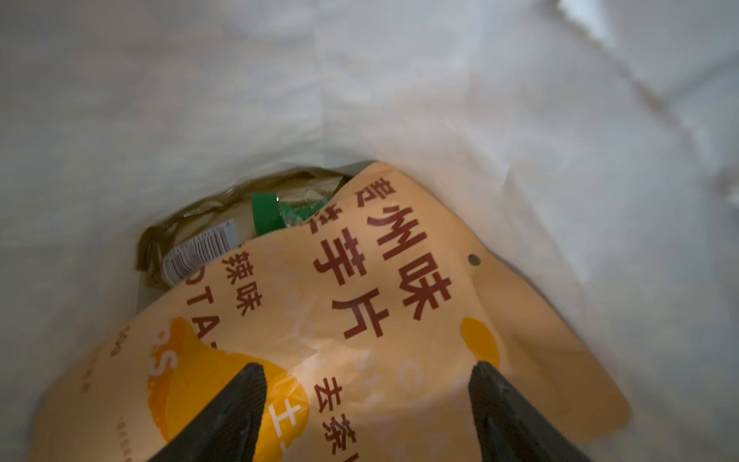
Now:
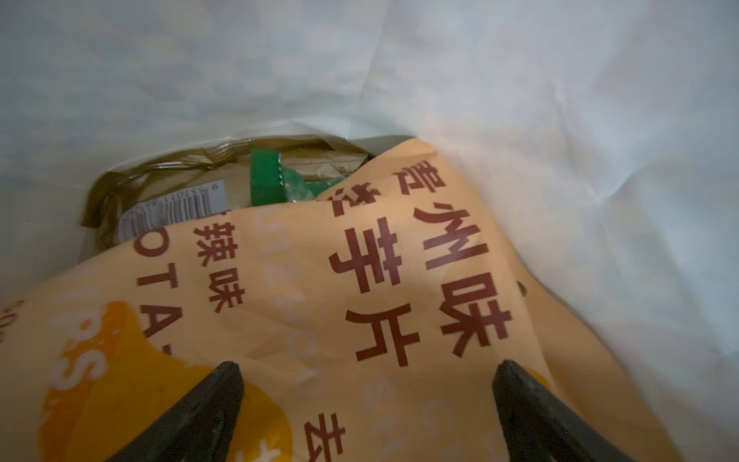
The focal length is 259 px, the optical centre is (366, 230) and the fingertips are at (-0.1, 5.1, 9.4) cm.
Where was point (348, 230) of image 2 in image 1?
[323, 242]
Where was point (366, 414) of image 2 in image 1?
[356, 375]
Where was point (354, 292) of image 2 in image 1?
[335, 286]
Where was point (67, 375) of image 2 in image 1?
[157, 367]
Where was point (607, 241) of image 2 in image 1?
[510, 217]
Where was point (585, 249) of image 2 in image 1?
[500, 224]
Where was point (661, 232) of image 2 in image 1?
[533, 209]
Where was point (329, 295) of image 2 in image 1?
[318, 289]
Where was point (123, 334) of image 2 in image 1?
[184, 338]
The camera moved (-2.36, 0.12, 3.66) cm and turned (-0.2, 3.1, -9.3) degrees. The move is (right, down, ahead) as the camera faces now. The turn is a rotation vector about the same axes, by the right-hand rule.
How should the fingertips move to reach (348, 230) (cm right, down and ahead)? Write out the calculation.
In image 1: (323, 242)
Lens distortion: small
Without the rotation = (323, 242) rotated by (0.2, -3.1, 9.3) degrees = (307, 233)
Parallax in x = 307 - 348 = -41 px
Pixels from centre = 307 - 366 = -59 px
Depth = (focal length * move right - pixels from centre * move ahead) / parallax = (259 * (-2.36) - (-59) * 3.66) / (-41) = (-611.24 - (-215.94)) / (-41) = -395.3 / (-41) = 9.6 cm
Right of the camera = (x - centre x) * depth / focal length = (348 - 366) * 9.6 / 259 = -0.7 cm
Down from the camera = (y - centre y) * depth / focal length = (230 - 230) * 9.6 / 259 = 0.0 cm
From the fingertips = (right, down, depth) - fingertips = (-0.7, 0.0, 9.6) - (-0.1, 5.1, 9.4) = (-0.6, -5.1, 0.2) cm
Between the fingers? no
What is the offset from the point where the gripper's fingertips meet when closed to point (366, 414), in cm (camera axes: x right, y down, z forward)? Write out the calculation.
In image 1: (356, 375)
Lens distortion: small
Without the rotation = (356, 375) rotated by (0.2, -3.1, 9.3) degrees = (319, 370)
Parallax in x = 319 - 366 = -47 px
Pixels from centre = 319 - 366 = -47 px
Depth = (focal length * move right - pixels from centre * move ahead) / parallax = (259 * (-2.36) - (-47) * 3.66) / (-47) = (-611.24 - (-172.02)) / (-47) = -439.22 / (-47) = 9.3 cm
Right of the camera ~ 0.0 cm
Down from the camera ~ 6.2 cm
From the fingertips = (right, down, depth) - fingertips = (0.0, 6.2, 9.3) - (-0.1, 5.1, 9.4) = (0.1, 1.1, -0.1) cm
Between the fingers? yes
